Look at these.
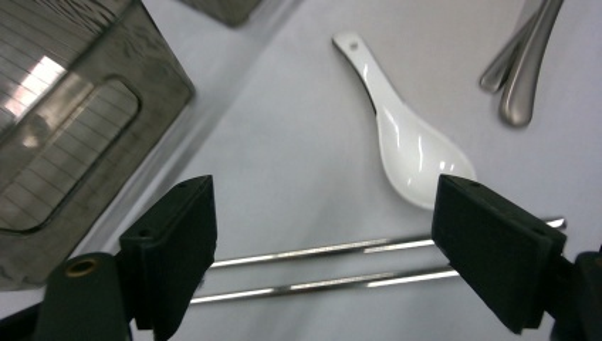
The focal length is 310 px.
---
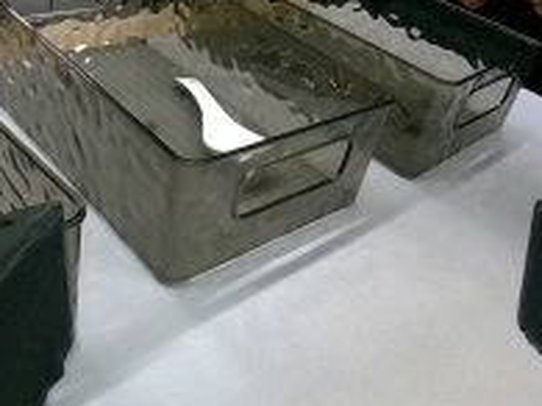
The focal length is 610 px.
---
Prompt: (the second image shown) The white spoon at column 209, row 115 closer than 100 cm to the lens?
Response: Yep.

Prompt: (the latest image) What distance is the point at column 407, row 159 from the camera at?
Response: 41.9 cm.

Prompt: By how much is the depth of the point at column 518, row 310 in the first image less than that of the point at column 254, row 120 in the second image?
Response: 36.9 cm.

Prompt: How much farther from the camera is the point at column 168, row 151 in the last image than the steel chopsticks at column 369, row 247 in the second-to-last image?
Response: 9.3 cm.

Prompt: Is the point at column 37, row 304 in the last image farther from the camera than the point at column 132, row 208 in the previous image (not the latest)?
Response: Nope.

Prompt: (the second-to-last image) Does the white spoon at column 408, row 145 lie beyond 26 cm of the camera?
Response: Nope.

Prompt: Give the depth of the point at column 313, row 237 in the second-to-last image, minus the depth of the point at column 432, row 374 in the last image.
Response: -12.2 cm.

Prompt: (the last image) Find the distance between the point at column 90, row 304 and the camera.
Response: 28.1 cm.

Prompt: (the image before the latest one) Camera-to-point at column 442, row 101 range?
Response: 19.1 cm.

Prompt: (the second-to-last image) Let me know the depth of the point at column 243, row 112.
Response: 19.8 cm.

